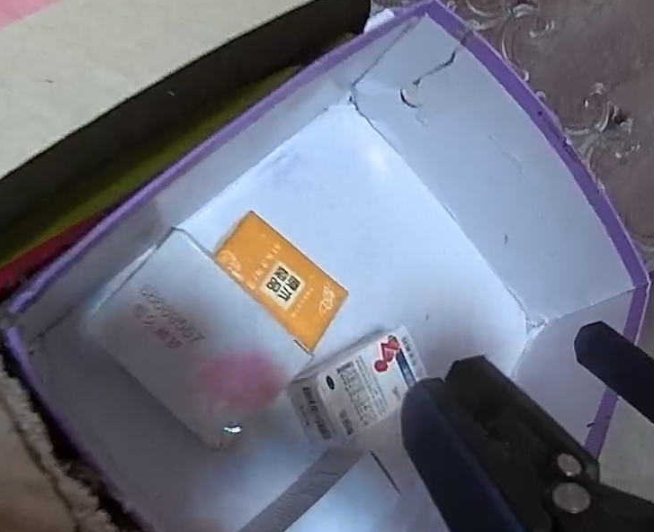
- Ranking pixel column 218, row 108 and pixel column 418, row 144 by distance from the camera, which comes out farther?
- Pixel column 418, row 144
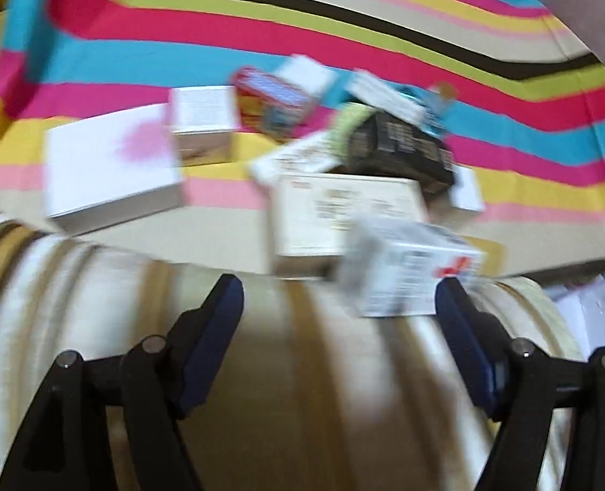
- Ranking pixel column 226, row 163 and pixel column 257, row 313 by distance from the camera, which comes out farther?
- Pixel column 226, row 163
